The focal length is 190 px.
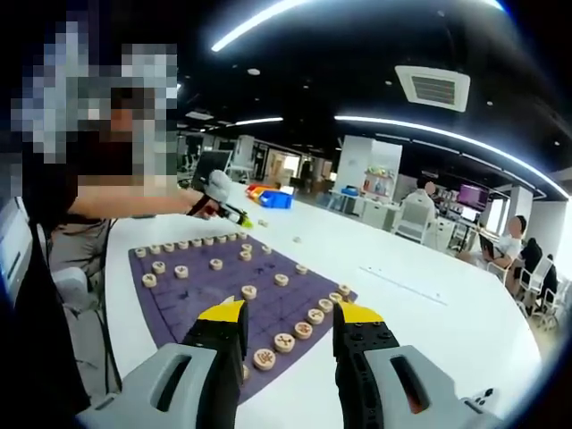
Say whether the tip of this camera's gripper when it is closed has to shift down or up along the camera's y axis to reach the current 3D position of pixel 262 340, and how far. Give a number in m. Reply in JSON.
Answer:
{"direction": "down", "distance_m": 0.116}

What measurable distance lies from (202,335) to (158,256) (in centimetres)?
37.7

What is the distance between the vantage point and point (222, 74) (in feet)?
8.614

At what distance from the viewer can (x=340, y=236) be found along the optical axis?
2.501 feet

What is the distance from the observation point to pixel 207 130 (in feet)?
16.478

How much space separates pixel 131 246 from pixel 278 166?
17.510ft

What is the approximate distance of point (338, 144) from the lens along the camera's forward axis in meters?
5.400

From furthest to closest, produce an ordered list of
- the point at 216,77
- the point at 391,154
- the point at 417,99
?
the point at 391,154 > the point at 216,77 > the point at 417,99

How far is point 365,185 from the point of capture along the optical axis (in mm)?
3842

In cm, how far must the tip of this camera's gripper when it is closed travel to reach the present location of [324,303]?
21.9

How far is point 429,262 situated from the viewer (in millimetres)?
617

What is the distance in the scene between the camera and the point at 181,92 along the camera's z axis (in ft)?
10.848

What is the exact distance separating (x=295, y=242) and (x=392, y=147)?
411.2cm

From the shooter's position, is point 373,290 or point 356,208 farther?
point 356,208

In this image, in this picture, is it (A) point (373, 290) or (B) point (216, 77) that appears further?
(B) point (216, 77)

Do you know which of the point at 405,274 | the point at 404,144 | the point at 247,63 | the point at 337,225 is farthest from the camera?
the point at 404,144

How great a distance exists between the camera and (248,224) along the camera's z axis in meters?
0.561

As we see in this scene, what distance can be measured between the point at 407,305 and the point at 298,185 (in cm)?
529.9

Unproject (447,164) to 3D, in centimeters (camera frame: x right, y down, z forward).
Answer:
(469.8, -156.6, 400.4)

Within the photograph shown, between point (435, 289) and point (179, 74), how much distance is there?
14.985 feet

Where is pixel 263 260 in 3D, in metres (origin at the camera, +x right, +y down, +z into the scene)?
(-0.065, 0.107, 0.446)

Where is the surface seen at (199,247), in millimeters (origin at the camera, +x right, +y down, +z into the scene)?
(-227, 77, 433)

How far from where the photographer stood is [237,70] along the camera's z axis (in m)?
2.477

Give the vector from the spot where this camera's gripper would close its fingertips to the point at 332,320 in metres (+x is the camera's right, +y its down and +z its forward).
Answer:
(0.060, 0.121, 0.152)

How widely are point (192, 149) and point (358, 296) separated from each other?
5978 mm

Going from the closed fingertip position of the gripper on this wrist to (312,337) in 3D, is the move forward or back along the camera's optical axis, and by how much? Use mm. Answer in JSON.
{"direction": "forward", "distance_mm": 111}

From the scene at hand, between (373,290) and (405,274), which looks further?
(405,274)
